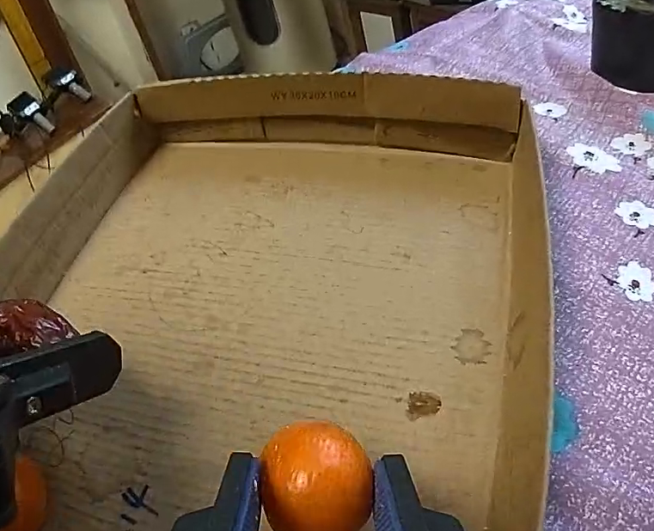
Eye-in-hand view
Question: How far is the spot at pixel (528,523) from me, looking through this camera, in centimeters? No need to be exact.
Answer: about 10 cm

Question: Check: the spot at pixel (552,497) nearer than 10 cm to camera? (Y/N)
Answer: N

Question: For this image, determine the depth of the spot at pixel (235,50). (Unit: centimeters) No need to be exact.
Answer: about 212 cm

Question: What distance is the spot at pixel (383,189) from the camera at, in centimeters? No need to be exact.
Answer: about 23 cm

